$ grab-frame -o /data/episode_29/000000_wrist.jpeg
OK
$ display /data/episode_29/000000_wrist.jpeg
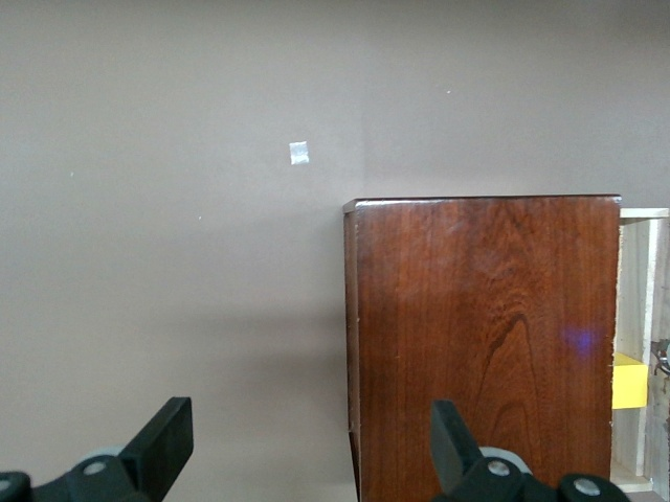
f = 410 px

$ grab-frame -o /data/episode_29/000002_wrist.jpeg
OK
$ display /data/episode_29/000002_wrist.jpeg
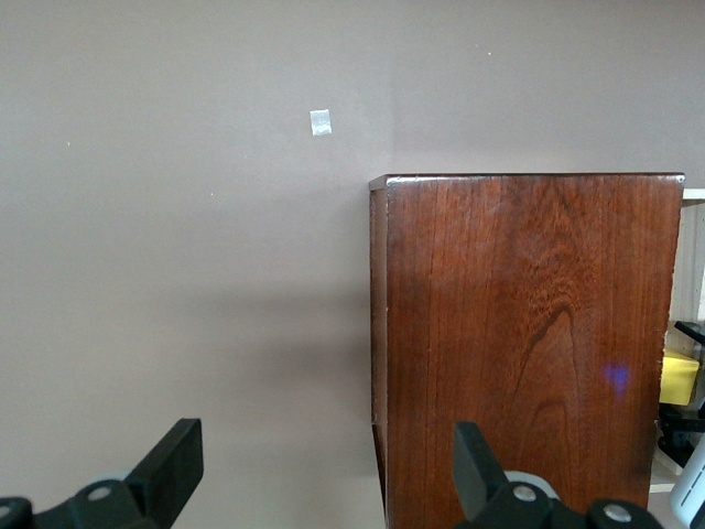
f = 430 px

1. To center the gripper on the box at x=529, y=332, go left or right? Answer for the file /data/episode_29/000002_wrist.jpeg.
right
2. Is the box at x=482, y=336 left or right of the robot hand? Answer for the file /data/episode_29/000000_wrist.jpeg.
right
